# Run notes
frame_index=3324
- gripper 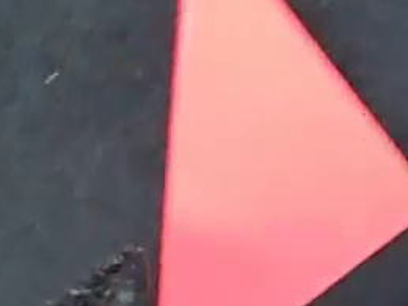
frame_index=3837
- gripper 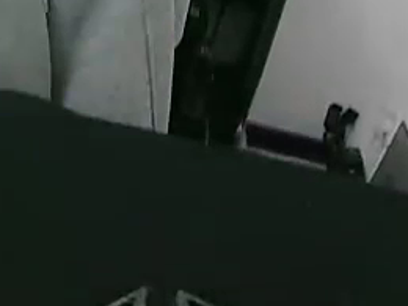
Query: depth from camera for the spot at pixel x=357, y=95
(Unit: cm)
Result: 162.3 cm
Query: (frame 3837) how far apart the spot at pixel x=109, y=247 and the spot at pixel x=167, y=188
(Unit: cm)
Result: 6.9 cm
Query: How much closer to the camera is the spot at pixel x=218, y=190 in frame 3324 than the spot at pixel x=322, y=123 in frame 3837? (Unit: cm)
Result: 154.3 cm
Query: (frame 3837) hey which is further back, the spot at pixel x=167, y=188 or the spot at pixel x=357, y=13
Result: The spot at pixel x=357, y=13
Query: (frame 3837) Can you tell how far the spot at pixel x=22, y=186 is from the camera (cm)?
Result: 43.2 cm
